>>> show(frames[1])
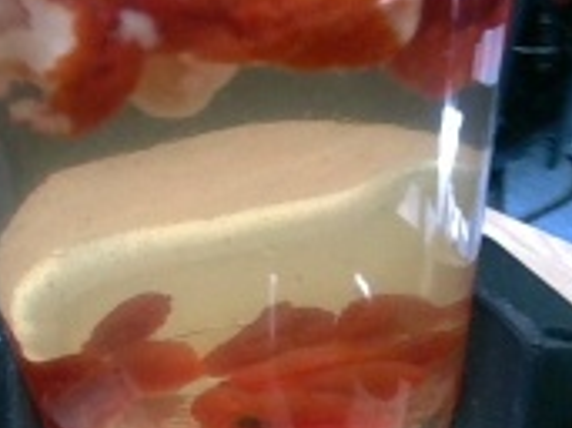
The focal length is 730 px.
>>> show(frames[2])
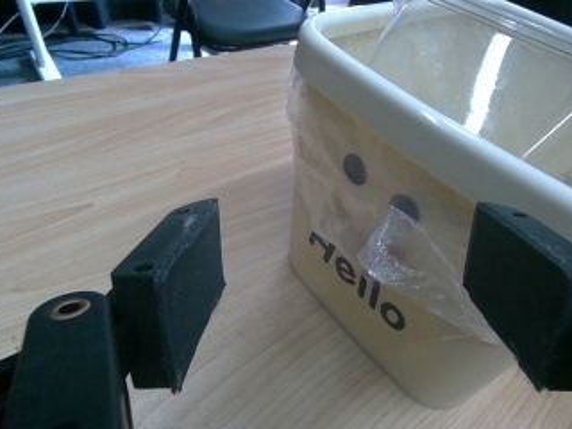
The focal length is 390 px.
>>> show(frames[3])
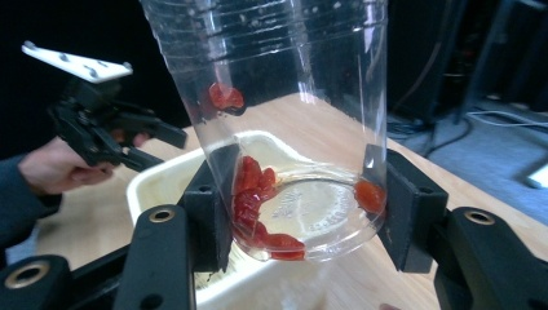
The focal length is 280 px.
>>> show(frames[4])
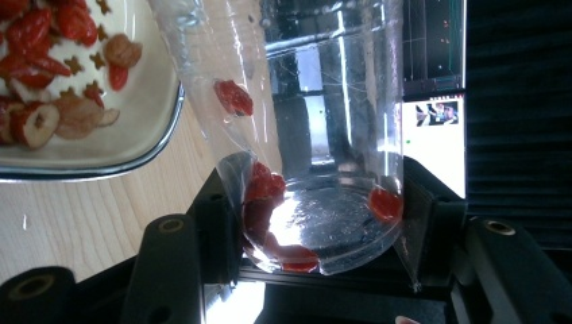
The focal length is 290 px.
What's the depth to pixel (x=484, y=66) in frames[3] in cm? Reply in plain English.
129 centimetres or so.

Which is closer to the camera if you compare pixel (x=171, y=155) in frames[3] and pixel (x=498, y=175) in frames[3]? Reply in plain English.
Should be pixel (x=171, y=155) in frames[3].

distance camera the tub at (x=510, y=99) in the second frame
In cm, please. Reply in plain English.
The camera is 23 centimetres from the tub at (x=510, y=99) in the second frame.

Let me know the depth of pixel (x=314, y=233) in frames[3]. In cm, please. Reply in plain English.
The depth is 8 centimetres.

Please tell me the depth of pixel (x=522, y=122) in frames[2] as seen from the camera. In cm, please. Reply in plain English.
That's 23 centimetres.

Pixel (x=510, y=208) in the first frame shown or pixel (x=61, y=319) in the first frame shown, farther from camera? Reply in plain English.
Looks like pixel (x=510, y=208) in the first frame shown.

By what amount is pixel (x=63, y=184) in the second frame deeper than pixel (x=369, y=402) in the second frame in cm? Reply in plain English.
Around 9 centimetres, I think.

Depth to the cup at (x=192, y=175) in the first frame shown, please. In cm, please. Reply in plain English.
6 centimetres or so.

